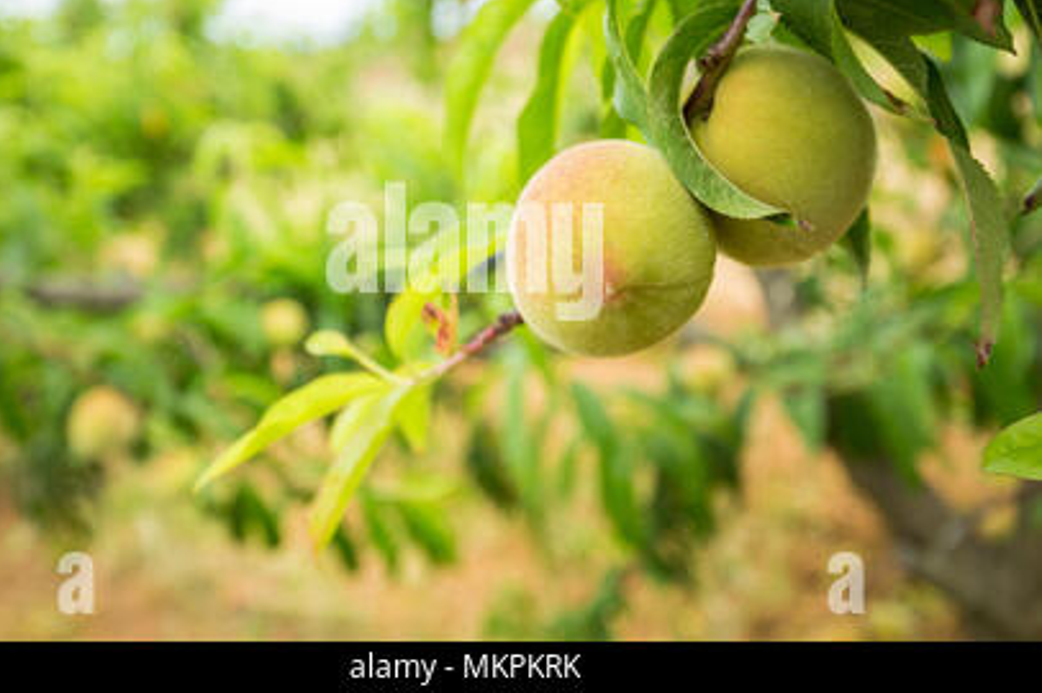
Edge to edge, the small green fruit located at column 789, row 152 spans 2 inches.
The small green fruit located at column 789, row 152 and the green leaf located at column 971, row 183 sit about 2 inches from each other.
The distance between the lens and the small green fruit located at column 789, row 152 is 15 inches.
